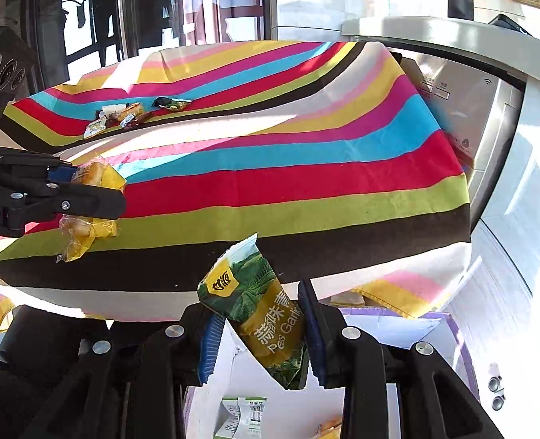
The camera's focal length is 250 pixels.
Where along the depth axis is point (160,174), counting from the camera? Report lengths in metres. -> 0.265 m
Depth check: which is nearer the camera, point (129,233) or point (298,81)? -> Point (129,233)
How far does the camera sit from point (346,276)? Report lengths in metres. -> 0.193 m
How far into the scene is point (190,172), counting from the camera? Report lengths in metres. -> 0.266 m
Tell me how far into the scene point (285,330) sits, measured from the camera. Report lengths in metres. -> 0.086 m
distance from point (285,330) to point (250,11)? Report lengths in metres. -> 2.594 m
